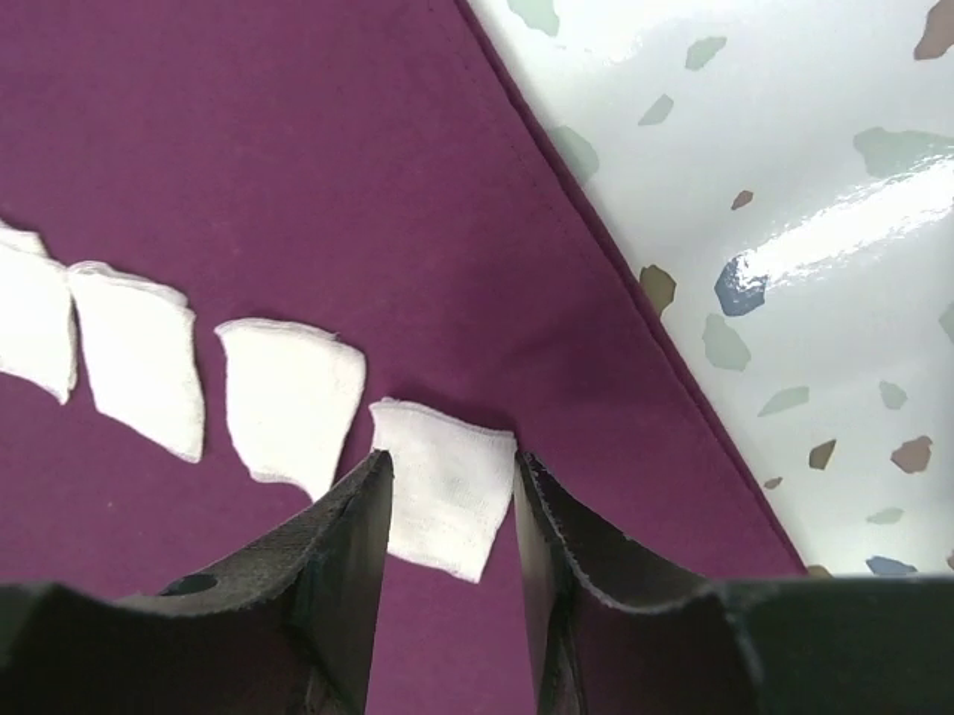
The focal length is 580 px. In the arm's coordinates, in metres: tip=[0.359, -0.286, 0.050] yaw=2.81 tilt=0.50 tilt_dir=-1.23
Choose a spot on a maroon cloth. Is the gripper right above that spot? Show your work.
Maroon cloth: at (325, 163)
Where the gripper would land: (491, 402)
Gap right in the picture ~ -0.046 m
Gap up in the picture ~ 0.067 m
Picture right, in the arm's axes = (cos(yaw), sin(yaw)) = (cos(2.81), sin(2.81)) = (-0.946, 0.326)
Picture up, in the arm's axes = (-sin(yaw), cos(yaw)) = (-0.326, -0.946)
Move = gap right * picture right + gap up * picture up = -0.046 * (-0.946, 0.326) + 0.067 * (-0.326, -0.946) = (0.022, -0.078) m
Goal = tip + move = (0.359, -0.286) + (0.022, -0.078) = (0.381, -0.364) m
Length of the move = sqrt(0.022**2 + (-0.078)**2) = 0.081 m
Lined up (within 0.02 m)? 0.081 >= 0.02, so no
